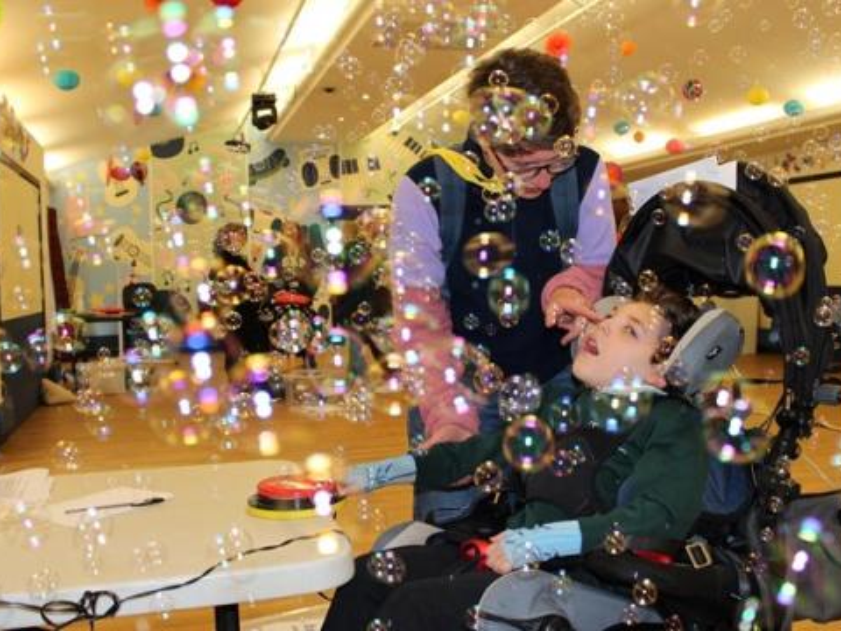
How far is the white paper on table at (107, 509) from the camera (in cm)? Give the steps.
Opposite edges: (50, 521), (169, 492)
Real size ≈ 19.5 cm
Size in the image = √((169 − 50)² + (521 − 492)²) = 122 px
Focal length ≈ 900 px
Distance from the camera = focal length × real size ÷ size in the image = 900 × 19.5 ÷ 122 = 143.9 cm
